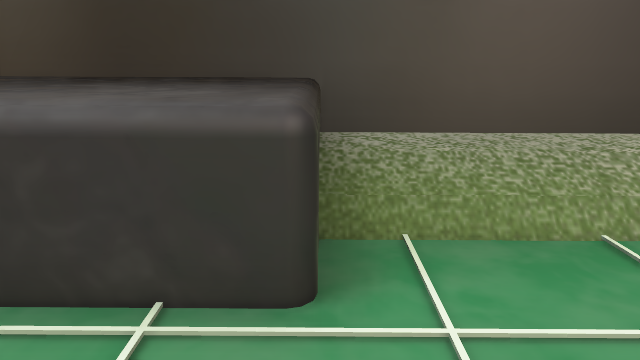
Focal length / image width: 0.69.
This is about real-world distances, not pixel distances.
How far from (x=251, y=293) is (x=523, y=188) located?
0.206 m

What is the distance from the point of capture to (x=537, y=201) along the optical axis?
303mm

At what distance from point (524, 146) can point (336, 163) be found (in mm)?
149

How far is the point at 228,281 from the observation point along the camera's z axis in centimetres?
20.6

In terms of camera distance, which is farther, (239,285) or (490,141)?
(490,141)

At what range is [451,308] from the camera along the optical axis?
21.0 centimetres

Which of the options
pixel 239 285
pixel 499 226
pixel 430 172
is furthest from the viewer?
pixel 430 172

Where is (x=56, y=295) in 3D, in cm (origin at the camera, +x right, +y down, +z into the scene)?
(-12.2, 5.4, 20.8)

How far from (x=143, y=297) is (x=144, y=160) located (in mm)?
65

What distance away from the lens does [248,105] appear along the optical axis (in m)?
0.194

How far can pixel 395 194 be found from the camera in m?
0.306

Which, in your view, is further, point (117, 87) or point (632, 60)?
point (632, 60)

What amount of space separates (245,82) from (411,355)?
0.282 meters

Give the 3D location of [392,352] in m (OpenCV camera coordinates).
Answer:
(0.029, 0.068, 0.178)

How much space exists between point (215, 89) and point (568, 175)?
25.2 centimetres

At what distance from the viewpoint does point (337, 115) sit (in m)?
0.585

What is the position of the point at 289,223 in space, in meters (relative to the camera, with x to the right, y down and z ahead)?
(-0.014, 0.019, 0.199)

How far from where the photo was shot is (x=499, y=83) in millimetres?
573

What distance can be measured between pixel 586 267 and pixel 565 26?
0.416m

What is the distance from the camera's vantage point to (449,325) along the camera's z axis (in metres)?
0.191

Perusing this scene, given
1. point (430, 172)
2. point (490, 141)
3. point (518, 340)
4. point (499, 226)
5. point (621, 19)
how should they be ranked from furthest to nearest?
point (621, 19) > point (490, 141) > point (430, 172) > point (499, 226) > point (518, 340)

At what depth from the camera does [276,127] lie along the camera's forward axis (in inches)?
7.44

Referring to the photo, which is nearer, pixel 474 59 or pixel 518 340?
pixel 518 340
